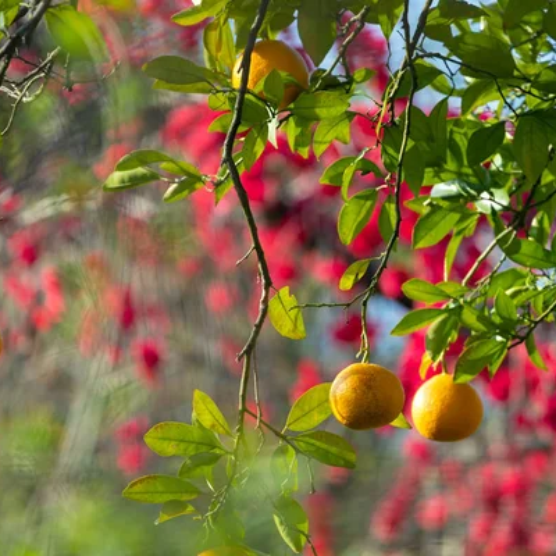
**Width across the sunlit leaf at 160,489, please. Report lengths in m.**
0.021 m.

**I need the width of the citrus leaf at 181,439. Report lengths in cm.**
2.6 cm.

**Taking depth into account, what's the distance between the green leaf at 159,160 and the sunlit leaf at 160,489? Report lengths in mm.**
284 mm.

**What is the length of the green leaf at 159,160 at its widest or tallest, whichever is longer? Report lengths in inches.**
2.6 in.

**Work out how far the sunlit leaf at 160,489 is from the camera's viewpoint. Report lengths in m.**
1.329 m.

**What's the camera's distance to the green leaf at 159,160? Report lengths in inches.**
55.4 in.

